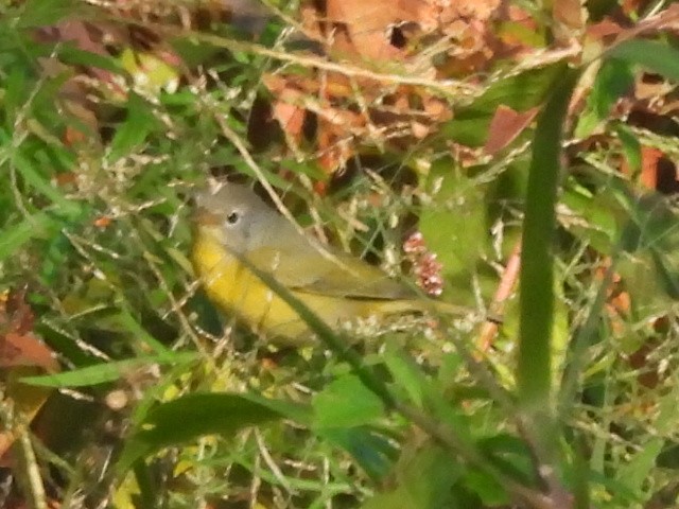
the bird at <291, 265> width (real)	4.1 cm.
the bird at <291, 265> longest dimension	10.3 cm.
